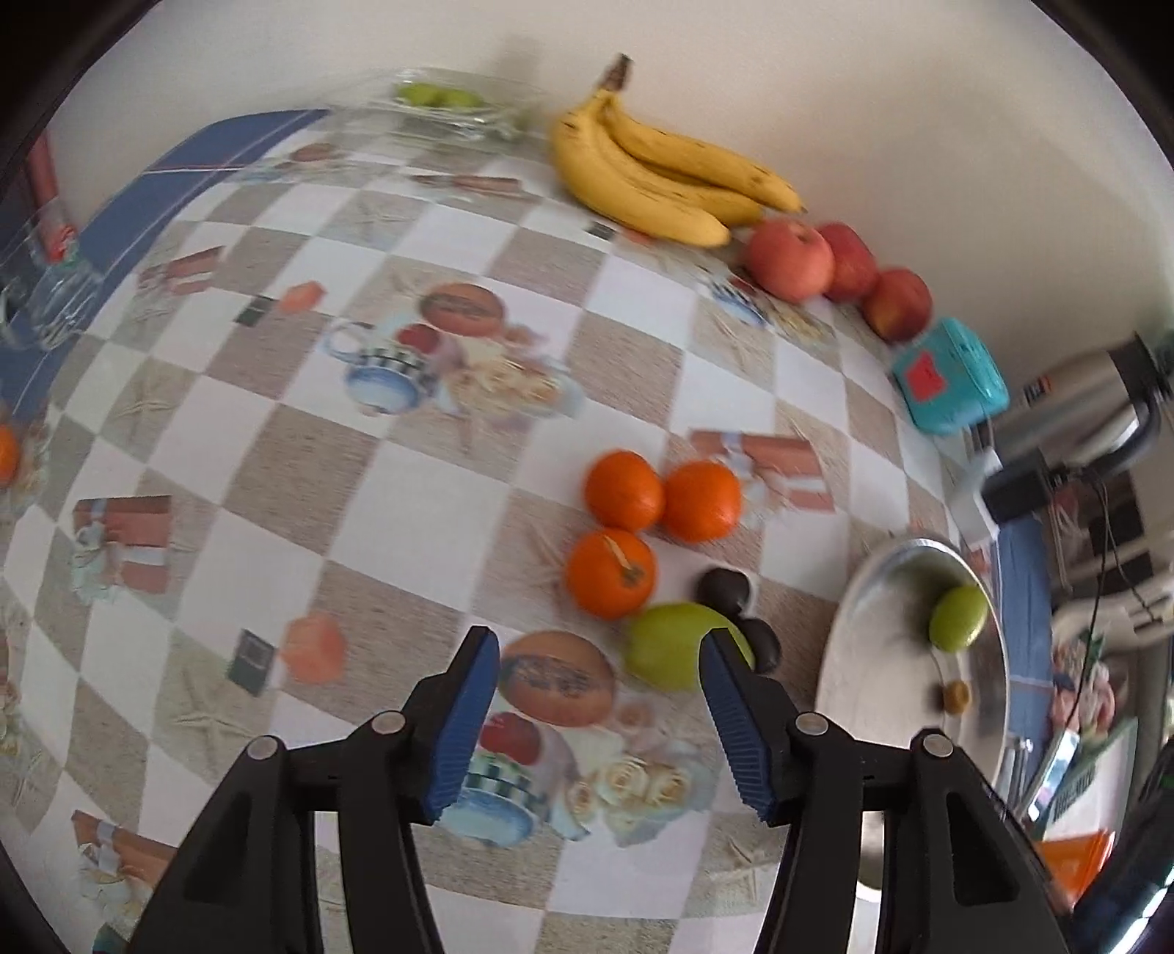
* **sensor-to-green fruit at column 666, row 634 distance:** 6.5 in
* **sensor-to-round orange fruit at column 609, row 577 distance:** 6.6 in
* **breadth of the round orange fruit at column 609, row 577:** 1.4 in
